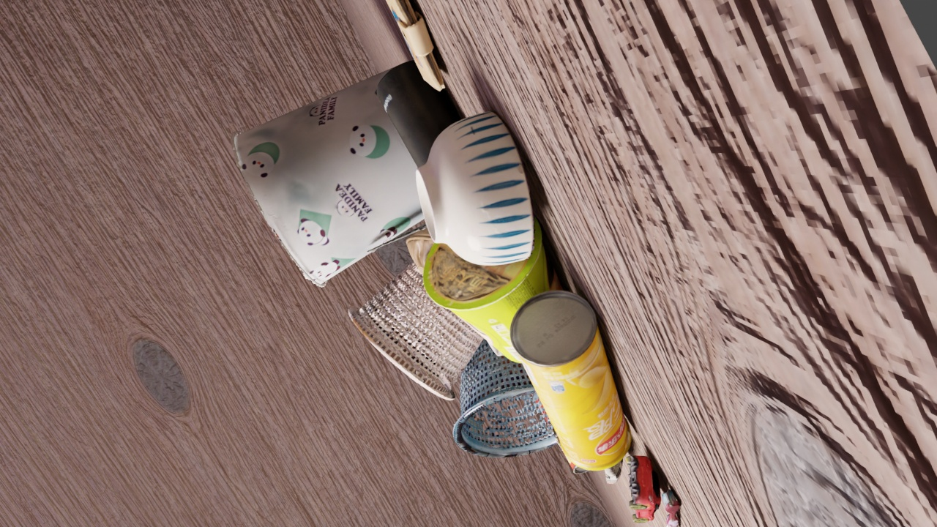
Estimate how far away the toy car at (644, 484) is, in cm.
66.3
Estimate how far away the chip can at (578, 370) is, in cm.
59.7
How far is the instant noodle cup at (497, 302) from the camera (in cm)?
60.8
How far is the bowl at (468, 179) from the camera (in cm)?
50.9
